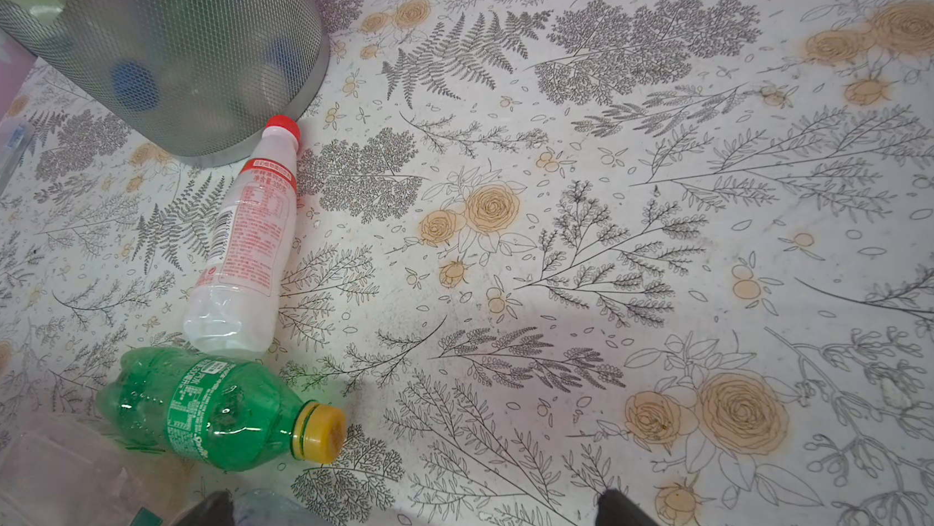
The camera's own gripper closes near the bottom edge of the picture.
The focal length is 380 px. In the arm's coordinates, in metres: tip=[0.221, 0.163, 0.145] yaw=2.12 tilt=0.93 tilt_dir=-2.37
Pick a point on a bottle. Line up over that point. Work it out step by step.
Bottle: pixel (196, 405)
Spot straight below the gripper: (478, 497)
Error right in the image ≈ -0.148 m
Error up in the image ≈ 0.045 m
Image right, in the arm's axes = (cos(yaw), sin(yaw)) = (cos(2.12), sin(2.12)) = (-0.522, 0.853)
Image up, in the arm's axes = (-sin(yaw), cos(yaw)) = (-0.853, -0.522)
Move = error right × image right + error up × image up = -0.148 × (-0.522, 0.853) + 0.045 × (-0.853, -0.522) = (0.039, -0.150) m
New position = tip + move = (0.221, 0.163) + (0.039, -0.150) = (0.260, 0.013) m
Length of the move = √(0.039² + (-0.150)²) = 0.155 m
Already lined up (within 0.02 m)? 0.155 ≥ 0.02, so no
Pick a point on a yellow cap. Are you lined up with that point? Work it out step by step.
Yellow cap: pixel (319, 436)
Spot straight below the gripper: (478, 497)
Error right in the image ≈ -0.081 m
Error up in the image ≈ 0.029 m
Image right, in the arm's axes = (cos(yaw), sin(yaw)) = (cos(2.12), sin(2.12)) = (-0.522, 0.853)
Image up, in the arm's axes = (-sin(yaw), cos(yaw)) = (-0.853, -0.522)
Move = error right × image right + error up × image up = -0.081 × (-0.522, 0.853) + 0.029 × (-0.853, -0.522) = (0.018, -0.084) m
New position = tip + move = (0.221, 0.163) + (0.018, -0.084) = (0.239, 0.079) m
Length of the move = √(0.018² + (-0.084)²) = 0.086 m
Lined up (within 0.02 m)? 0.086 ≥ 0.02, so no
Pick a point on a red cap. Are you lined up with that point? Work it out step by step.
Red cap: pixel (278, 120)
Spot straight below the gripper: (478, 497)
Error right in the image ≈ -0.151 m
Error up in the image ≈ 0.280 m
Image right, in the arm's axes = (cos(yaw), sin(yaw)) = (cos(2.12), sin(2.12)) = (-0.522, 0.853)
Image up, in the arm's axes = (-sin(yaw), cos(yaw)) = (-0.853, -0.522)
Move = error right × image right + error up × image up = -0.151 × (-0.522, 0.853) + 0.280 × (-0.853, -0.522) = (-0.160, -0.275) m
New position = tip + move = (0.221, 0.163) + (-0.160, -0.275) = (0.061, -0.112) m
Length of the move = √((-0.160)² + (-0.275)²) = 0.318 m
Lined up (within 0.02 m)? 0.318 ≥ 0.02, so no
